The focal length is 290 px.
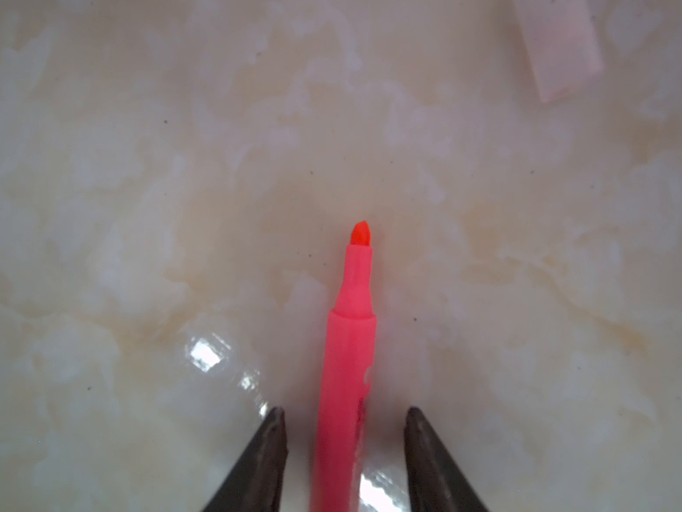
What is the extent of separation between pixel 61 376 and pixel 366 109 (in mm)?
130

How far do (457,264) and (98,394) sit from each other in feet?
0.412

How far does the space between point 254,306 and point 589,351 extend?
10.8 cm

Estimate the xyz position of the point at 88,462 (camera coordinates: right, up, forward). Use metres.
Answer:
(-0.086, -0.066, 0.100)

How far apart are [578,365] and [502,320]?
0.091 feet

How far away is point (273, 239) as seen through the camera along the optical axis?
0.095m

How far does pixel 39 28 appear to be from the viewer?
9.5cm

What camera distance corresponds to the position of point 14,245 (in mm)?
98

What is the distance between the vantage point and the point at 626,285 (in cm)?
9.2

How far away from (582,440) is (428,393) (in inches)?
2.04

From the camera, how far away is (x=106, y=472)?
100 mm

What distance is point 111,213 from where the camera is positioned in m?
0.097

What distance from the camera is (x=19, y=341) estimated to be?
0.099 meters

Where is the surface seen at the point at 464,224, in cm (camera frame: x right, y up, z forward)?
(3.9, 0.9, 9.3)

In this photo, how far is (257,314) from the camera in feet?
0.316

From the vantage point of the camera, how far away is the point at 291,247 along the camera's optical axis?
0.095 m

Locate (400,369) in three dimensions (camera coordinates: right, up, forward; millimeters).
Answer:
(19, -35, 95)

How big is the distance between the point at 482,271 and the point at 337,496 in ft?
0.253
